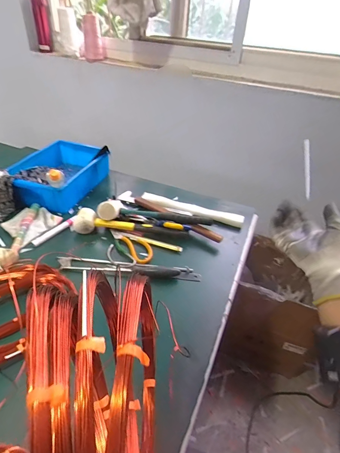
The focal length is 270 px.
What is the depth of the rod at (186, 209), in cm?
77.7
